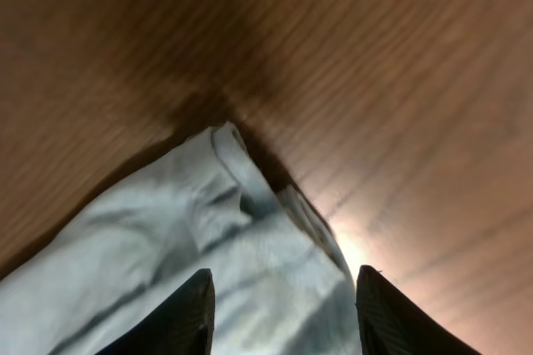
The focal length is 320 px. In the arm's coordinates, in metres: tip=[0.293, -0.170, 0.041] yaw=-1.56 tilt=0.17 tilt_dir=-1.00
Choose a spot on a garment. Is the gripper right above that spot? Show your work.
Garment: at (192, 216)
Spot straight below the gripper: (267, 221)
Error right in the image ≈ -0.031 m
Error up in the image ≈ 0.002 m
Image right, in the arm's axes = (cos(yaw), sin(yaw)) = (cos(-1.56), sin(-1.56)) = (0.011, -1.000)
Image up, in the arm's axes = (-sin(yaw), cos(yaw)) = (1.000, 0.011)
Move = error right × image right + error up × image up = -0.031 × (0.011, -1.000) + 0.002 × (1.000, 0.011) = (0.002, 0.031) m
Goal = tip + move = (0.293, -0.170) + (0.002, 0.031) = (0.295, -0.139) m
Length of the move = √(0.002² + 0.031²) = 0.031 m
Lined up (within 0.02 m)? 0.031 ≥ 0.02, so no
